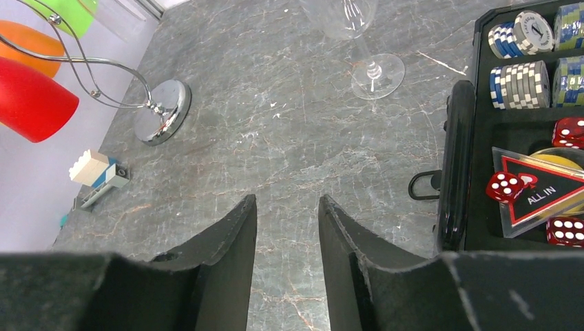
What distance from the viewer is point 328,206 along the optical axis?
12.5 cm

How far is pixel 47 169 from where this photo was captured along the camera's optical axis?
0.69 meters

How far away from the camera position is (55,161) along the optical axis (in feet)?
2.31

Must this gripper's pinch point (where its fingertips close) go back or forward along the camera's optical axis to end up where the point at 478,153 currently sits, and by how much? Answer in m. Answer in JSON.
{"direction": "forward", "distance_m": 0.080}

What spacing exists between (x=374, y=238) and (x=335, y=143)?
0.931 feet

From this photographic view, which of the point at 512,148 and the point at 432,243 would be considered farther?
the point at 432,243

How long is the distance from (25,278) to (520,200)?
0.853ft

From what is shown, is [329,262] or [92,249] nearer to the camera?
[329,262]

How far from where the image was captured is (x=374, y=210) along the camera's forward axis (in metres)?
0.31

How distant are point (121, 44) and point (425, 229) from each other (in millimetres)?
887

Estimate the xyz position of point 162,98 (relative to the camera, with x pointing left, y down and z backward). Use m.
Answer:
(0.257, -0.136, -0.597)

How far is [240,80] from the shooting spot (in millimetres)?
520

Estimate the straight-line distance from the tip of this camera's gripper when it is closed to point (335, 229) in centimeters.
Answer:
5.4

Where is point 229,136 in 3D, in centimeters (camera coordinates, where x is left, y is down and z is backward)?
(9.7, -4.7, -47.6)

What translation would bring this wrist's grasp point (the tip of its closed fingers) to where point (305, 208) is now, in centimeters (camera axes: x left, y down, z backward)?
(-1.9, 3.3, -20.5)

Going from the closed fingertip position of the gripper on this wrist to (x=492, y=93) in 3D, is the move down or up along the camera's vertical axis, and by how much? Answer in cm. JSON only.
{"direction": "up", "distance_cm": 7.5}

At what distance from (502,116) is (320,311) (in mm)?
241

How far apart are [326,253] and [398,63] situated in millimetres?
326

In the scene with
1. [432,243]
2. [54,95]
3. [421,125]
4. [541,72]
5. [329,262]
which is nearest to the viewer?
[329,262]

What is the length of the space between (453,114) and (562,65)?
3.40 inches

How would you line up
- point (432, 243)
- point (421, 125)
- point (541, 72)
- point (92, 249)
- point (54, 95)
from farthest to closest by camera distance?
point (92, 249), point (54, 95), point (421, 125), point (432, 243), point (541, 72)

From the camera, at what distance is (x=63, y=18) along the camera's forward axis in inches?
18.53

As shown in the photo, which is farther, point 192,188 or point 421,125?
point 192,188

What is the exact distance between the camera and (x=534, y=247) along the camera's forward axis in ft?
0.63

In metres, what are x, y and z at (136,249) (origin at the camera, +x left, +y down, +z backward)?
(0.255, 0.137, -0.489)

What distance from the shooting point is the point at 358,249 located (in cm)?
7.9

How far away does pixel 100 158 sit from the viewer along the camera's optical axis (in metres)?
0.60
